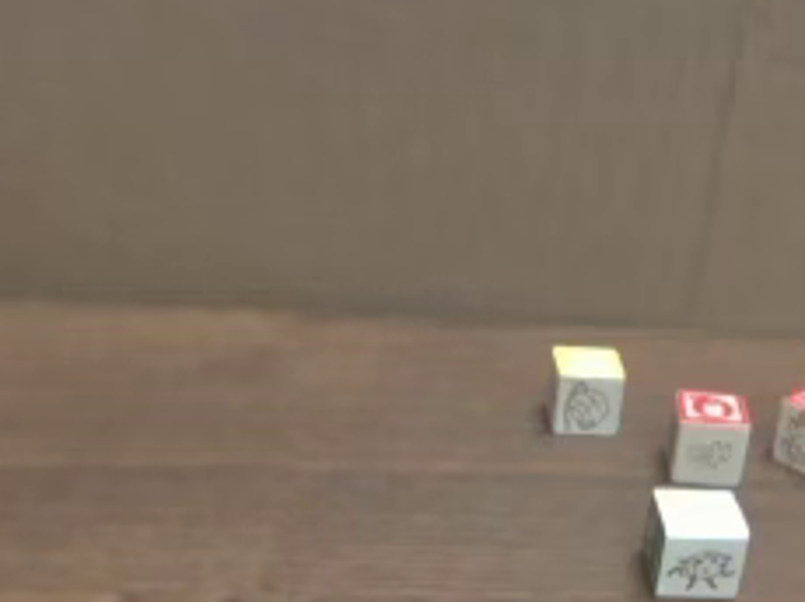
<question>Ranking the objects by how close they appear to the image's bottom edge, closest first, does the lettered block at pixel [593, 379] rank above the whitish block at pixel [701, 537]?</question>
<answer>no</answer>
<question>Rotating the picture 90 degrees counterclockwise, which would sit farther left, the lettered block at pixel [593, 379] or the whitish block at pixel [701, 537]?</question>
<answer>the lettered block</answer>
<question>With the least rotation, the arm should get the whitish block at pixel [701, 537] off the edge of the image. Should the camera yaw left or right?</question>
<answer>left</answer>
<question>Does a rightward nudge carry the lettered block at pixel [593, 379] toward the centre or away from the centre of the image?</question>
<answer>away from the centre</answer>
